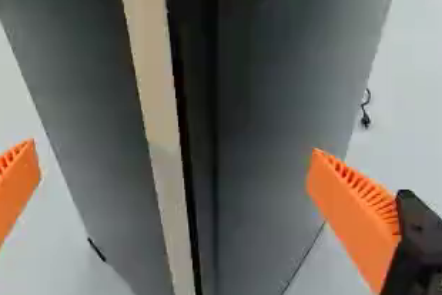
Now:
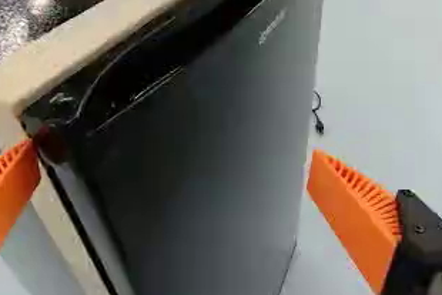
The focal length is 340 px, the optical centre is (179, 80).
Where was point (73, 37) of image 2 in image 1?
out of view
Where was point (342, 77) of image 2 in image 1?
[397, 77]
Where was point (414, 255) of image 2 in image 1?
on the gripper
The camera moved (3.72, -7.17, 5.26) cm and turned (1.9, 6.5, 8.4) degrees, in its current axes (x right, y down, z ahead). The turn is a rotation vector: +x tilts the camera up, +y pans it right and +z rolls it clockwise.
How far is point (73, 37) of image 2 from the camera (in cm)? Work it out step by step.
Match in image 1: out of view, so can't triangulate
Depth ≈ 21.2 cm
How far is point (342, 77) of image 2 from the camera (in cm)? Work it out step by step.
Match in image 1: (397, 77)
Lens distortion: small
Corrected for the turn = (397, 77) rotated by (-1.9, -6.5, -8.4) degrees = (344, 61)
Parallax in y = 61 - 77 = -16 px
Pixels from centre = 61 - 80 = -19 px
Depth = (focal length * move down - pixels from centre * move ahead) / parallax = (340 * (-7.17) - (-19) * 5.26) / (-16) = (-2437.8 - (-99.94)) / (-16) = -2337.86 / (-16) = 146.1 cm
